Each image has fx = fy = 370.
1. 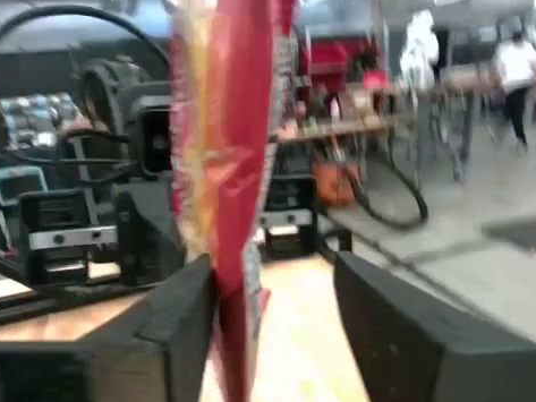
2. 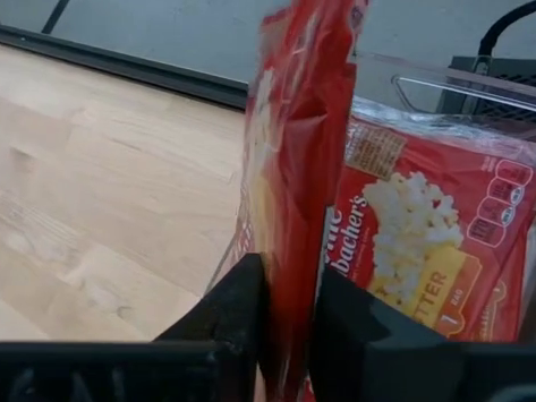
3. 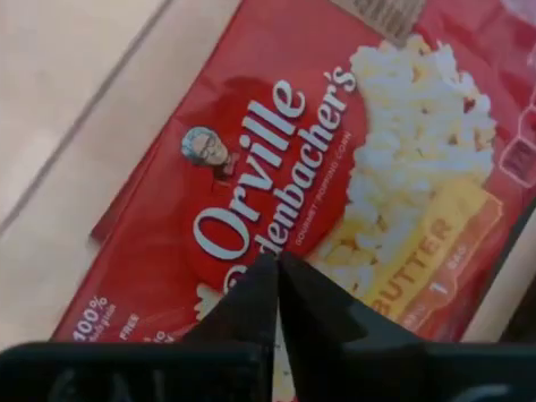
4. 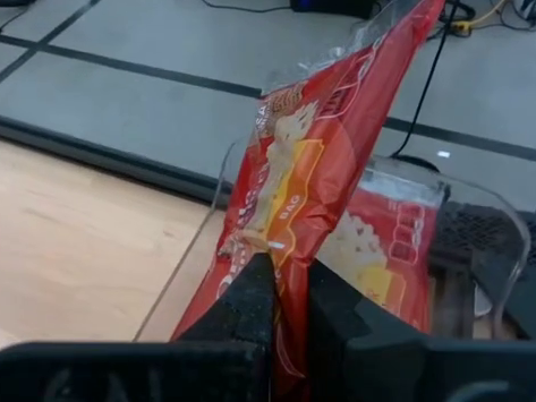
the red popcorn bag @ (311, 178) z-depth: 10 cm
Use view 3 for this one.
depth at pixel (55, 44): 18 cm
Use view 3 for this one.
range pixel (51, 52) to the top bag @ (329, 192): 16 cm
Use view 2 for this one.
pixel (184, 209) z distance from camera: 31 cm
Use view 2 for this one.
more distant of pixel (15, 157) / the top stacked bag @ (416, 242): pixel (15, 157)
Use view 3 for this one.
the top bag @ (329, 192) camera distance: 14 cm
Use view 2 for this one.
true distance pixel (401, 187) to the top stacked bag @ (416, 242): 2 cm
